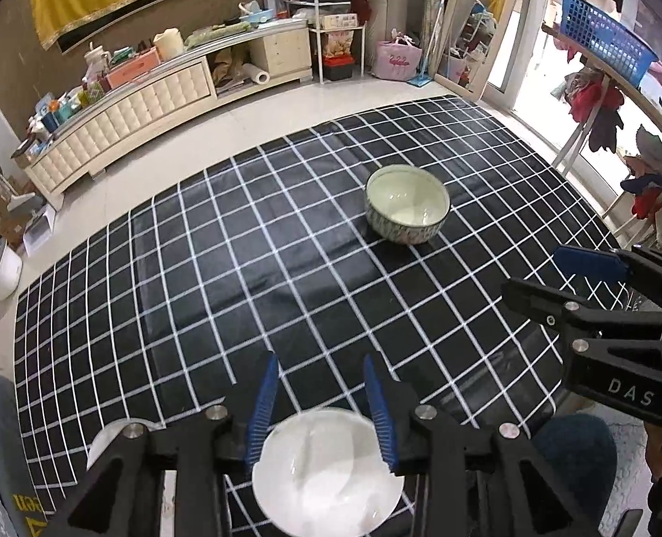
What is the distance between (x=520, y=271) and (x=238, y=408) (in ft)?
1.242

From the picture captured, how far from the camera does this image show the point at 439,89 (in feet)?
4.768

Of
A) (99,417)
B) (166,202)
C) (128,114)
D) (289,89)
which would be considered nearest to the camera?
(99,417)

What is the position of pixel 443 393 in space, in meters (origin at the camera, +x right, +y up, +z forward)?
(0.116, -0.125, 0.254)

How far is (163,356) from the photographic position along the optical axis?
0.274m

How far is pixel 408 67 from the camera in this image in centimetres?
138.5

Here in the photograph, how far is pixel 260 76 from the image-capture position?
4.192ft

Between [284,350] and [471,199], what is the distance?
0.336 metres

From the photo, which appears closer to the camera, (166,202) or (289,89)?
(166,202)

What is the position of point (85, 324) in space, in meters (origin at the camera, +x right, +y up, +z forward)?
(-0.351, -0.075, 0.289)

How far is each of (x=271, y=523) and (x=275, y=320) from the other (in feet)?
0.721

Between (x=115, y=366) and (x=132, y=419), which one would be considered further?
(x=115, y=366)

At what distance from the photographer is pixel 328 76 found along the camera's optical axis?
55.55 inches

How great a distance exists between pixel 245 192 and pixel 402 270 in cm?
24.6

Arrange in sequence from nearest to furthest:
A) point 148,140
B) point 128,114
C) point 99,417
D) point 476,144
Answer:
point 99,417 < point 476,144 < point 128,114 < point 148,140

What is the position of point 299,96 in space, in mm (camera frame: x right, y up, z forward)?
(-160, 942, 1347)

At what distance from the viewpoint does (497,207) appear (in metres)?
0.377

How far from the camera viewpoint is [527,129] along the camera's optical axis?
1288 millimetres

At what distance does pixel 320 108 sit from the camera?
1274mm

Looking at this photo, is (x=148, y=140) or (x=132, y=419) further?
(x=148, y=140)

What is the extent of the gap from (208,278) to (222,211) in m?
0.108

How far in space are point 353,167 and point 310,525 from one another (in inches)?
17.64

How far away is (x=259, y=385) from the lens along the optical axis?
88mm
